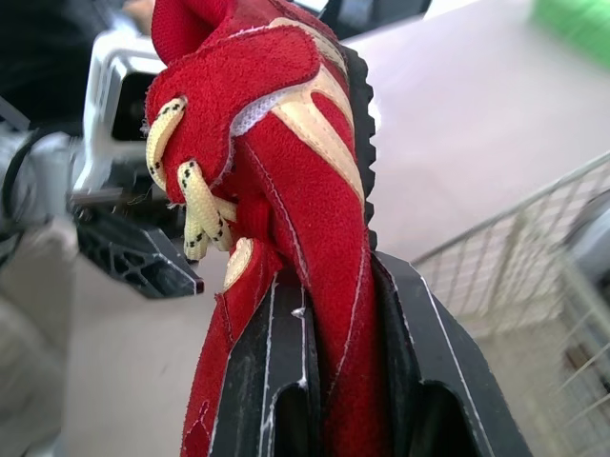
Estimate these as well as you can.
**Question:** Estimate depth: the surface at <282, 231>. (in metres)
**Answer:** 0.086 m.

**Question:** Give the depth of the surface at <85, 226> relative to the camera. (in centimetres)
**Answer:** 16.2 cm.

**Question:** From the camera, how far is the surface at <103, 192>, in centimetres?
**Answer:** 17.1 cm.

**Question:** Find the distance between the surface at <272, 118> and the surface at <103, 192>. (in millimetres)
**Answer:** 125 mm.

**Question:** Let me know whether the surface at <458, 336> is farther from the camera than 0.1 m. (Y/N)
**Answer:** N.

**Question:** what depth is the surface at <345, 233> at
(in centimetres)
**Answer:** 7.6 cm.

